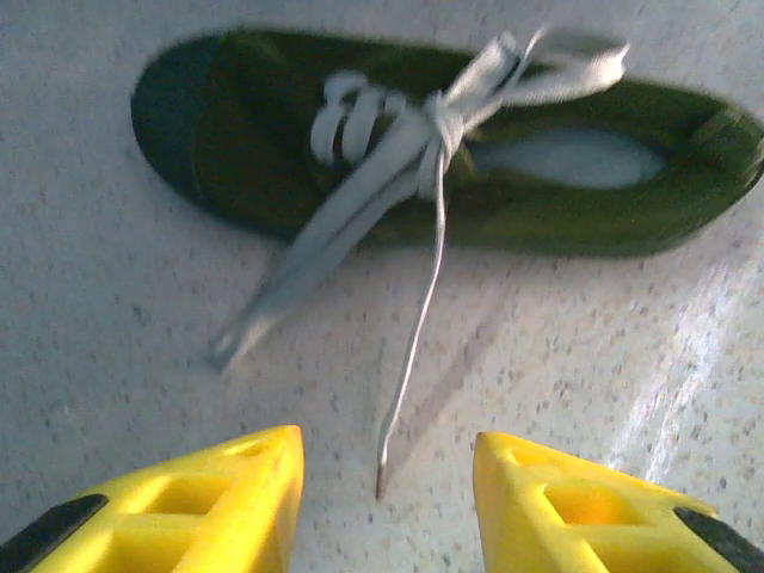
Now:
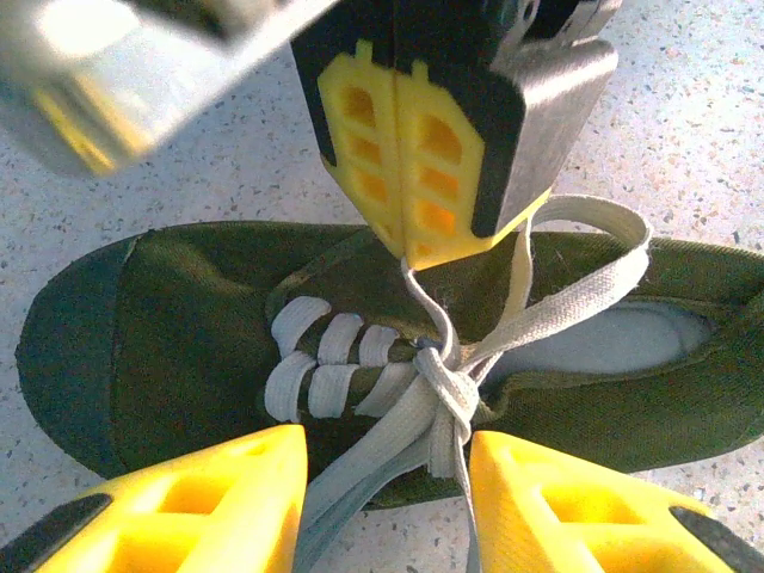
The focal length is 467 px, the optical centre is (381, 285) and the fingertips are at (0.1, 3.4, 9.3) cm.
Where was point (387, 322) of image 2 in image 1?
[407, 90]
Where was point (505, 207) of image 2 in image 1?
out of view
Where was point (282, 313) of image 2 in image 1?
[332, 80]
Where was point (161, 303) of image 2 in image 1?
[241, 72]
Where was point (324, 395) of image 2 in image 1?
[353, 136]
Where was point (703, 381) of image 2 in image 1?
[653, 193]
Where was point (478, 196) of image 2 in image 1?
out of view
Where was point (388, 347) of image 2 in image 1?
[405, 102]
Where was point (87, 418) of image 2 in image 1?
[177, 148]
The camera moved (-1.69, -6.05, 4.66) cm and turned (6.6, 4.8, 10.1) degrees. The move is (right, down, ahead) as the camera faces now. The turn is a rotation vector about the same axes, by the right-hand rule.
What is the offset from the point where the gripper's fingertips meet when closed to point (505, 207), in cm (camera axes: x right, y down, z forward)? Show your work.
Same point in image 1: out of view, so can't triangulate
Depth by eye ≈ 9.3 cm
Right of the camera = (x - centre x) · depth / focal length = (505 - 381) · 9.3 / 467 = 2.5 cm
Down from the camera = (y - centre y) · depth / focal length = (207 - 285) · 9.3 / 467 = -1.6 cm
Offset = (right, down, depth) - fingertips = (2.5, -1.6, 9.3) - (0.1, 3.4, 9.3) = (2.4, -5.0, 0.0) cm
Between the fingers? no
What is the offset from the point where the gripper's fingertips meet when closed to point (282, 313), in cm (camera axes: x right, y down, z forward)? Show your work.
Same point in image 1: (332, 80)
Lens distortion: small
Without the rotation = (332, 80) rotated by (-6.6, -4.8, -10.1) degrees = (265, 153)
Disparity in y = 153 - 313 = -160 px
Pixels from centre = 153 - 285 = -132 px
Depth = (focal length · move down - pixels from centre · move ahead) / disparity = (467 · (-6.05) - (-132) · 4.66) / (-160) = (-2825.35 - (-615.12)) / (-160) = -2210.23 / (-160) = 13.8 cm
Right of the camera = (x - centre x) · depth / focal length = (282 - 381) · 13.8 / 467 = -2.9 cm
Down from the camera = (y - centre y) · depth / focal length = (313 - 285) · 13.8 / 467 = 0.8 cm
Offset = (right, down, depth) - fingertips = (-2.9, 0.8, 13.8) - (0.1, 3.4, 9.3) = (-3.0, -2.6, 4.5) cm
Between the fingers? no
